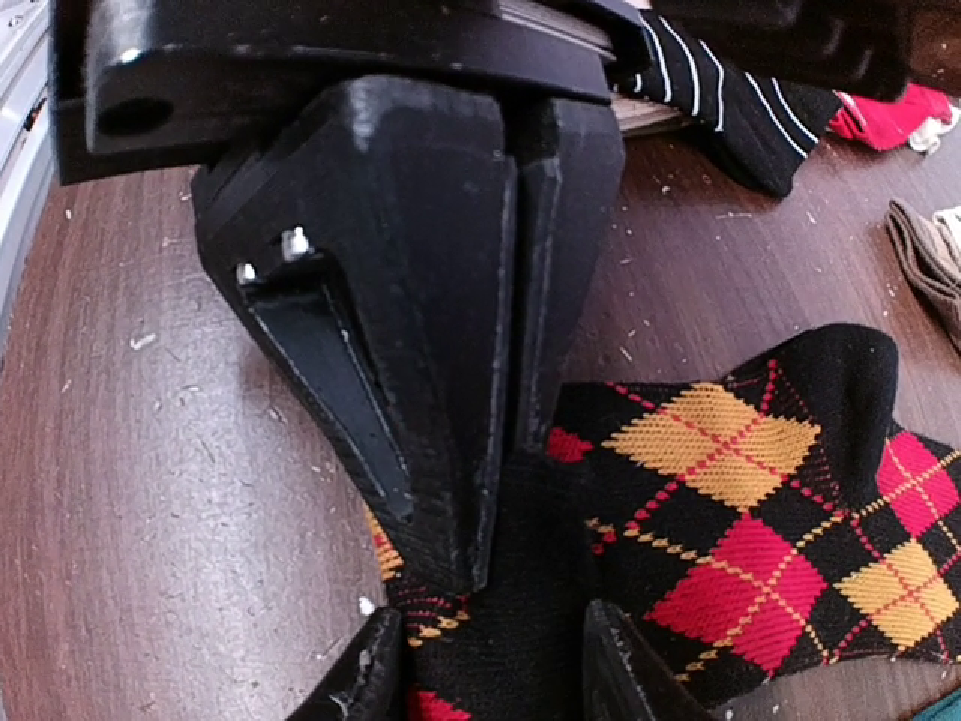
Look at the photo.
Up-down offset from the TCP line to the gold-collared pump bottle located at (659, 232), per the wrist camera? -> I don't see any gold-collared pump bottle in this image.
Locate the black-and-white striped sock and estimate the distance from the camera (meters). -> (721, 107), 0.152 metres
